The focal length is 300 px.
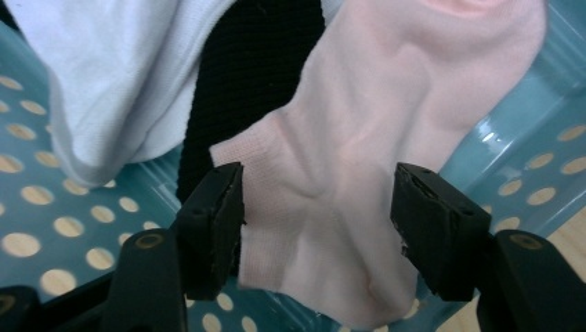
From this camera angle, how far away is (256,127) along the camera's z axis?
0.360ft

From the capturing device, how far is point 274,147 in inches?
4.40

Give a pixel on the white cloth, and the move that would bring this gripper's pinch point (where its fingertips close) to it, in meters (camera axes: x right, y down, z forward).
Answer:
(118, 76), offset (-0.073, -0.039, -0.002)

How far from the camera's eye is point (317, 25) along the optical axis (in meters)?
0.12

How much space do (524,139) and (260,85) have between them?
11.9 centimetres

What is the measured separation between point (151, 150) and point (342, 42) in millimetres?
94

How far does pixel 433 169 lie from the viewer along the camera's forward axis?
124mm

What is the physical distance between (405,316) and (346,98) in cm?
8.4

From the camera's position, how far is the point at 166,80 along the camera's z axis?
122 millimetres

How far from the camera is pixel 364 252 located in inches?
4.56

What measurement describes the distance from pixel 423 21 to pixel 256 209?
10.2cm

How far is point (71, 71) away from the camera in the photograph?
120 mm

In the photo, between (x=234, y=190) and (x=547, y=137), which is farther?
(x=547, y=137)

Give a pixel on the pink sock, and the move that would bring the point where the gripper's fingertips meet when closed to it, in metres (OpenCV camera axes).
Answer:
(360, 158), offset (0.017, -0.009, 0.005)

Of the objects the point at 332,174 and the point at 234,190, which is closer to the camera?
the point at 234,190

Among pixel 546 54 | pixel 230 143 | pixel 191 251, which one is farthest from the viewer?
pixel 546 54

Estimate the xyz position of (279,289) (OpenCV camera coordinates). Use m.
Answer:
(-0.005, 0.053, 0.129)

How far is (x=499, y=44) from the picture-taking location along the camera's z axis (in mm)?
117

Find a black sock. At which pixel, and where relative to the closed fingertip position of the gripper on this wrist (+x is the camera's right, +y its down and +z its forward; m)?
(250, 76), offset (-0.024, -0.040, 0.000)

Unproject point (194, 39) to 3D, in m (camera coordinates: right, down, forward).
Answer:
(-0.038, -0.049, 0.115)
